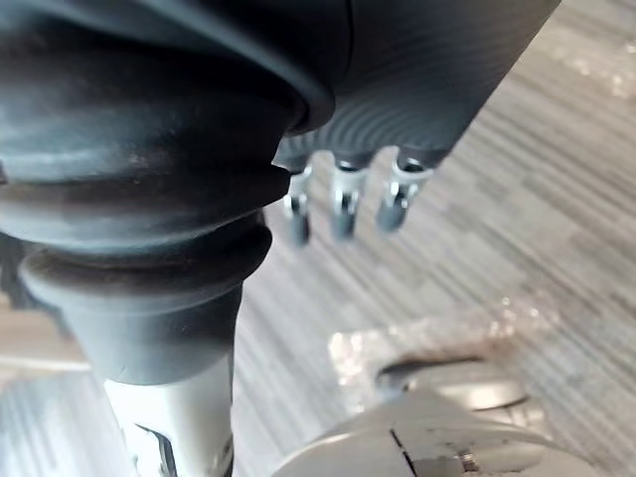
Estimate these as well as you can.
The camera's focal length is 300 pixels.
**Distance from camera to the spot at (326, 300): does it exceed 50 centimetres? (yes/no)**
Yes.

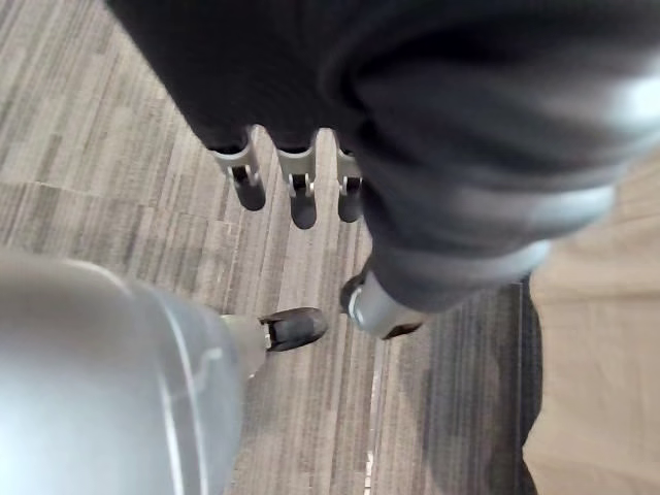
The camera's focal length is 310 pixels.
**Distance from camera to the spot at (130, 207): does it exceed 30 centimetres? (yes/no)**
Yes.

